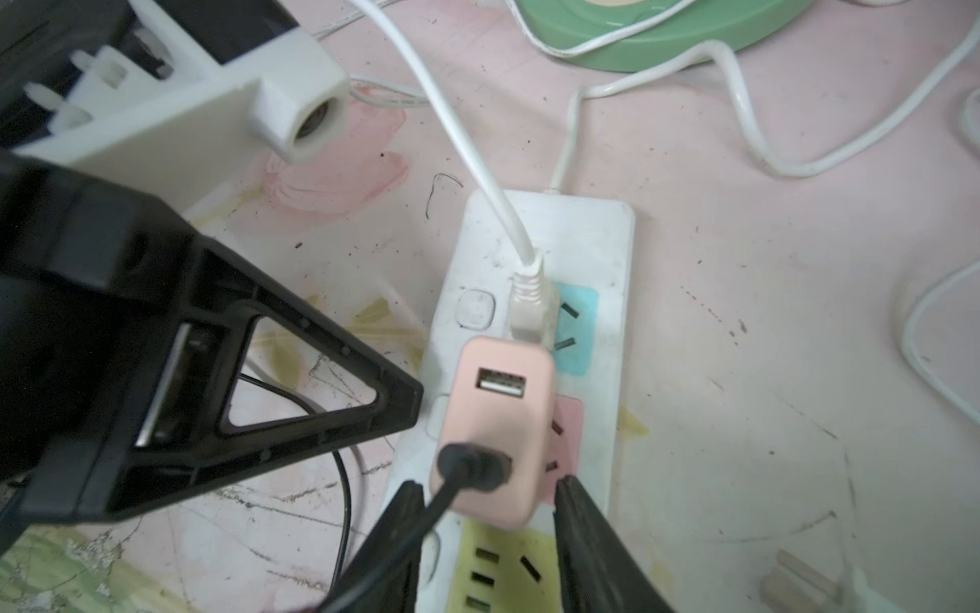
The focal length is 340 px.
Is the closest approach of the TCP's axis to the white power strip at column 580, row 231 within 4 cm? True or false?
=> false
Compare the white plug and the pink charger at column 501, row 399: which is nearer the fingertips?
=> pink charger
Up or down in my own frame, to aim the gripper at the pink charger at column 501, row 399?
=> up
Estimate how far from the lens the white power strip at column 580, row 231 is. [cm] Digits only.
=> 15.2
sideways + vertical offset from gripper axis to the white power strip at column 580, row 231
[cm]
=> 4.1 to the right; 4.7 up
